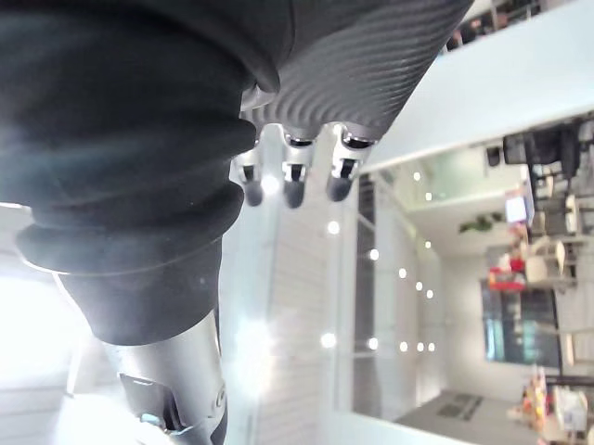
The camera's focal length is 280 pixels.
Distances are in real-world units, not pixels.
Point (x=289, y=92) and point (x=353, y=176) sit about 9.1 cm from each other.
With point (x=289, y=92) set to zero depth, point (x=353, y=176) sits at 8.3 cm.
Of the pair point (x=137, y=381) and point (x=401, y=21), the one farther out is point (x=137, y=381).
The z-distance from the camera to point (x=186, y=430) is 9.9 cm.
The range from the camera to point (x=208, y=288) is 9.1 cm.
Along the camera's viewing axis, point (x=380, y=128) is 10.8 cm out.
